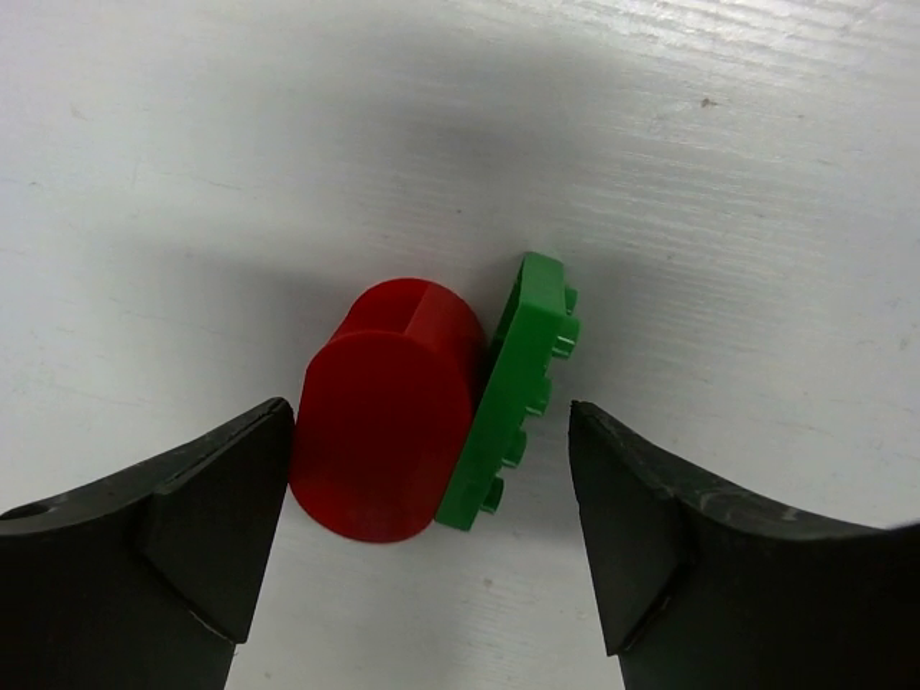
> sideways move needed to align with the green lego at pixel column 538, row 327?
For the green lego at pixel column 538, row 327: 2.3 cm to the right.
